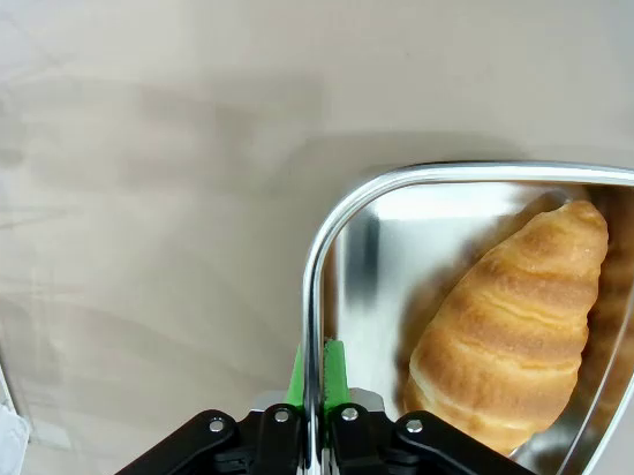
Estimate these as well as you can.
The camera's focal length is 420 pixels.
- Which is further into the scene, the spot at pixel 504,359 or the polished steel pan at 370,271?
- My answer is the polished steel pan at 370,271.
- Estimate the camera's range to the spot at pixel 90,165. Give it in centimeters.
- It's about 17.4 centimeters away.
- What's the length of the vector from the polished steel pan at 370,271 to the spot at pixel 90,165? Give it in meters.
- ~0.138 meters
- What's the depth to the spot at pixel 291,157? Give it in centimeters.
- About 17.7 centimeters from the camera.
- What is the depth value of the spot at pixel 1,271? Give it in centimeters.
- About 18.5 centimeters.
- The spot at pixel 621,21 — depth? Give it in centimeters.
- I'd estimate 16.1 centimeters.
